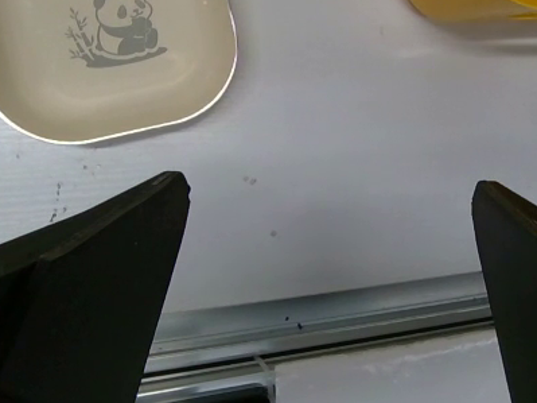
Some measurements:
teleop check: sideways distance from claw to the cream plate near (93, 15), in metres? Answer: left 0.158 metres
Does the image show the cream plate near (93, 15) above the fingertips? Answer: yes
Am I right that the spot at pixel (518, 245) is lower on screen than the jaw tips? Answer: yes
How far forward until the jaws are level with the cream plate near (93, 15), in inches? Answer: 7.2 inches
